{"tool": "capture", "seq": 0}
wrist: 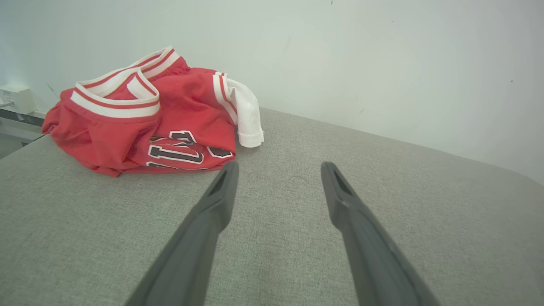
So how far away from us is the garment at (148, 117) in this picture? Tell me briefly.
About 0.193 m from the camera.
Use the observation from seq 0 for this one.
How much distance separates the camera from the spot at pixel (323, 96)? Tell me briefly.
Maybe 0.616 m.
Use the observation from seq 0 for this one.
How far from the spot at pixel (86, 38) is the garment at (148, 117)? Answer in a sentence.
The distance is about 0.674 m.
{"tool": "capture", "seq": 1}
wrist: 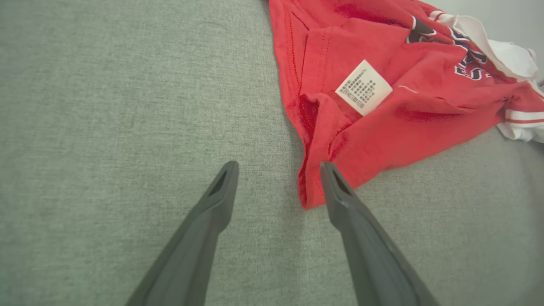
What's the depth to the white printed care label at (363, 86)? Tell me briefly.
About 0.133 m.
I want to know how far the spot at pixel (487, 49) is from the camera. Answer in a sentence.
The depth is 0.215 m.
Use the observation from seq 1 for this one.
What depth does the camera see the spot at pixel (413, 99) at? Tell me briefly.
Somewhere near 0.137 m.
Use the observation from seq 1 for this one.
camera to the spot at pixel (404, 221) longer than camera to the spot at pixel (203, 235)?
yes
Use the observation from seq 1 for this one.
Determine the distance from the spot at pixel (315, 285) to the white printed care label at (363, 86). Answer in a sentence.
That's roughly 0.125 m.
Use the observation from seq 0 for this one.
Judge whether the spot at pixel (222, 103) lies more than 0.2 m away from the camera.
yes
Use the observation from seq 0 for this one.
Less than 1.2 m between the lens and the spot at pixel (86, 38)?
yes
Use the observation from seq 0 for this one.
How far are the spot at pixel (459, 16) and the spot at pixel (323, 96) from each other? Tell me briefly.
Roughly 0.378 m.
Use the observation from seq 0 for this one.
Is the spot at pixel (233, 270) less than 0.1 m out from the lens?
no
